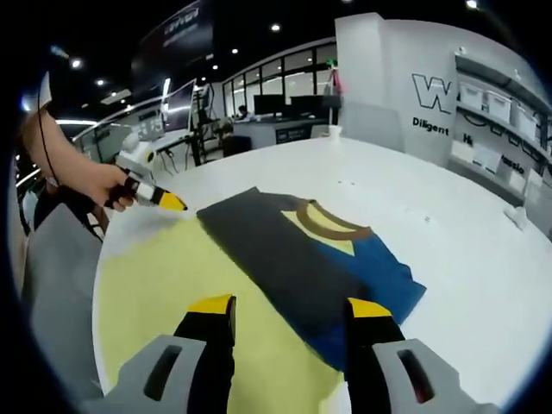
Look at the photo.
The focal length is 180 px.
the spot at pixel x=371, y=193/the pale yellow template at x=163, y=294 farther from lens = spot at pixel x=371, y=193
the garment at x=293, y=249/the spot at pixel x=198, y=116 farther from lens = spot at pixel x=198, y=116
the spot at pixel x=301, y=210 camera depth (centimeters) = 32.7
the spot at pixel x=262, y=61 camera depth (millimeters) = 3647
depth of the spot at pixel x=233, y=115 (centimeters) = 512.6
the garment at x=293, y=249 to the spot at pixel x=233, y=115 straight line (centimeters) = 615.2
